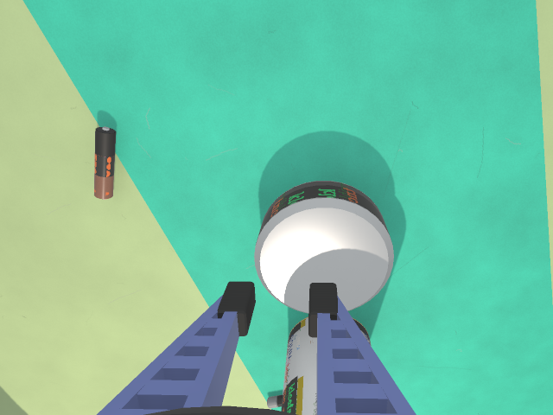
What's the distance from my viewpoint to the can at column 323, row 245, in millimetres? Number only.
198
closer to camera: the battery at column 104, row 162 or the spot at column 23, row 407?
battery at column 104, row 162
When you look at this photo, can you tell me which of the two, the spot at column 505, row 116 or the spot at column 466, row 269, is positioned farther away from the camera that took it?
spot at column 466, row 269
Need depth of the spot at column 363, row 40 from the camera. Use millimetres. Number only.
181
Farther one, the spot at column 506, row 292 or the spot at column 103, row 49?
spot at column 506, row 292
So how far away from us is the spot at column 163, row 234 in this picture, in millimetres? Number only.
249
